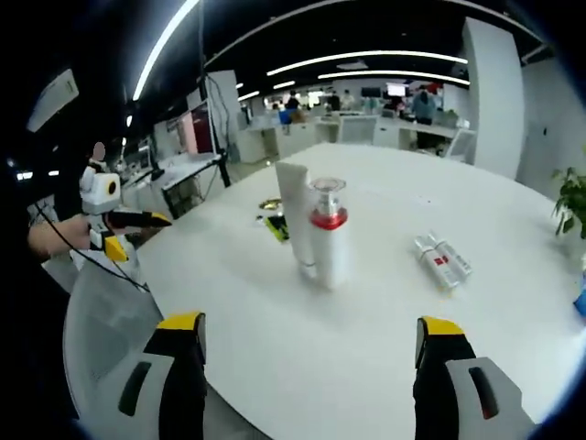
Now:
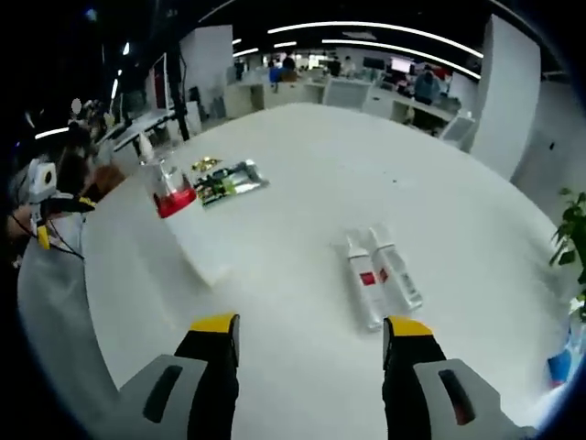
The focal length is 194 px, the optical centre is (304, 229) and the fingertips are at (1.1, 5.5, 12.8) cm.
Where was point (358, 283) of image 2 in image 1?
[434, 265]
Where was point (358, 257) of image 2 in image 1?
[428, 250]
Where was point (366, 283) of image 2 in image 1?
[438, 264]
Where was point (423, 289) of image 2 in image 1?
[470, 262]
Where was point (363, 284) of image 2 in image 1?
[437, 265]
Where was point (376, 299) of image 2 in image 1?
[446, 271]
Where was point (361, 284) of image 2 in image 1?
[435, 265]
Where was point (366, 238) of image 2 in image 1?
[428, 240]
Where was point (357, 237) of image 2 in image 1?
[422, 240]
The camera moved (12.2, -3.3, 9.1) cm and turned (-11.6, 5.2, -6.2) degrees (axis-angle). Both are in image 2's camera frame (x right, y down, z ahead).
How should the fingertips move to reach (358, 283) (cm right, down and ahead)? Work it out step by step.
Match in image 1: (434, 265)
Lens distortion: too large to triangulate
Depth ~ 18.8 cm
Right of the camera ~ 5.5 cm
Down from the camera ~ 5.6 cm
From the fingertips = (right, down, depth) - fingertips = (5.5, 5.6, 18.8) - (1.1, 5.5, 12.8) = (4.4, 0.1, 6.0) cm
Between the fingers? no
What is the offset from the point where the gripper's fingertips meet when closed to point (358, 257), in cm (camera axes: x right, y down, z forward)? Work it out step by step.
Match in image 1: (428, 250)
Lens distortion: too large to triangulate
Depth ~ 21.0 cm
Right of the camera ~ 6.0 cm
Down from the camera ~ 3.1 cm
From the fingertips = (right, down, depth) - fingertips = (6.0, 3.1, 21.0) - (1.1, 5.5, 12.8) = (4.9, -2.4, 8.2) cm
Between the fingers? no
